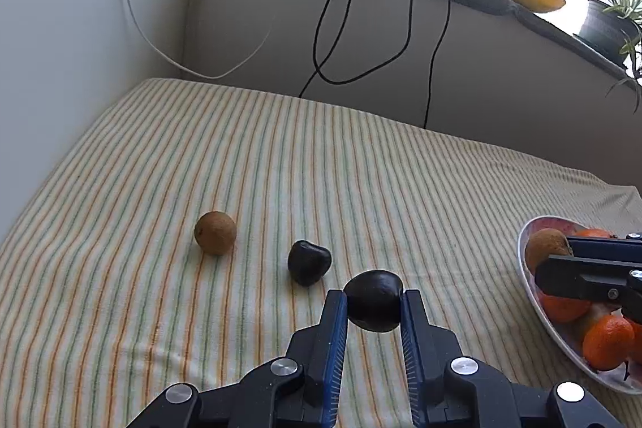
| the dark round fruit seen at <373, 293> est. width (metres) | 0.019 |
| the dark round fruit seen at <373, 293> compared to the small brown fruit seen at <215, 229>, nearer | dark round fruit |
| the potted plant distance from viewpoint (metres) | 0.454 |
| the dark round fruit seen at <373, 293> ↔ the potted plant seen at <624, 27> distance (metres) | 0.687 |
